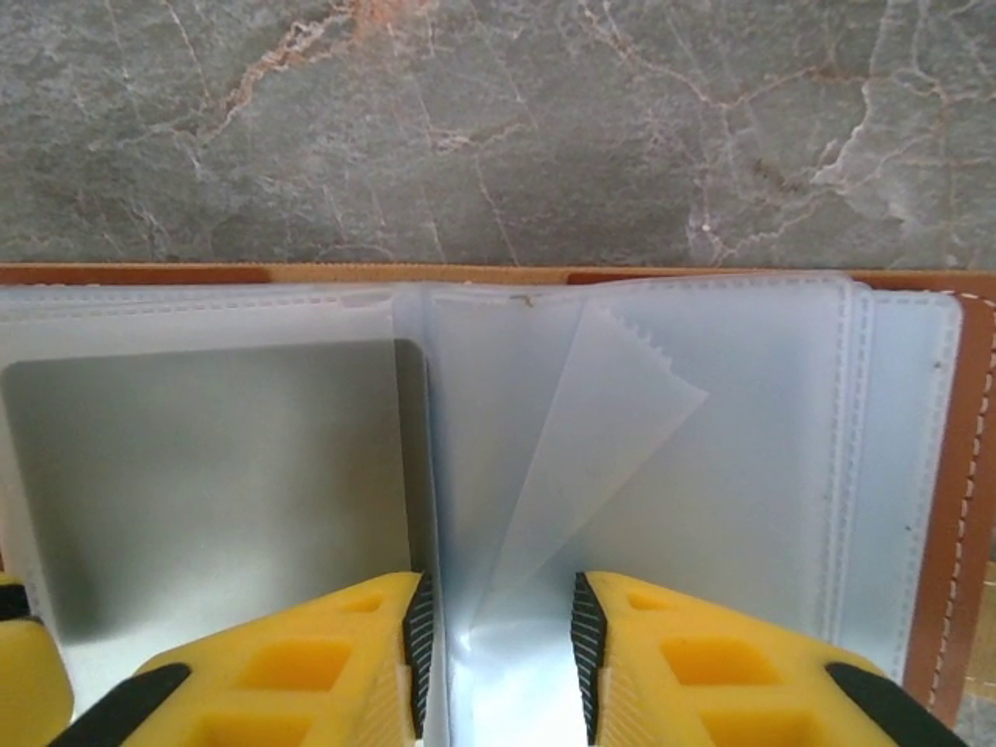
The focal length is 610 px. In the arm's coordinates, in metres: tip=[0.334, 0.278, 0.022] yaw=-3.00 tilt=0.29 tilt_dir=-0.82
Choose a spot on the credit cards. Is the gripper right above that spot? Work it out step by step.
Credit cards: at (203, 483)
Going straight down, the gripper lands at: (506, 597)
Offset right in the image ≈ -0.041 m
Offset up in the image ≈ 0.021 m
Image right, in the arm's axes = (cos(yaw), sin(yaw)) = (cos(-3.00), sin(-3.00)) = (-0.990, -0.141)
Image up, in the arm's axes = (-sin(yaw), cos(yaw)) = (0.141, -0.990)
Move = offset right × image right + offset up × image up = -0.041 × (-0.990, -0.141) + 0.021 × (0.141, -0.990) = (0.044, -0.015) m
New position = tip + move = (0.334, 0.278) + (0.044, -0.015) = (0.378, 0.263) m
Distance to move = √(0.044² + (-0.015)²) = 0.046 m
Lined up (within 0.02 m)? 0.046 ≥ 0.02, so no
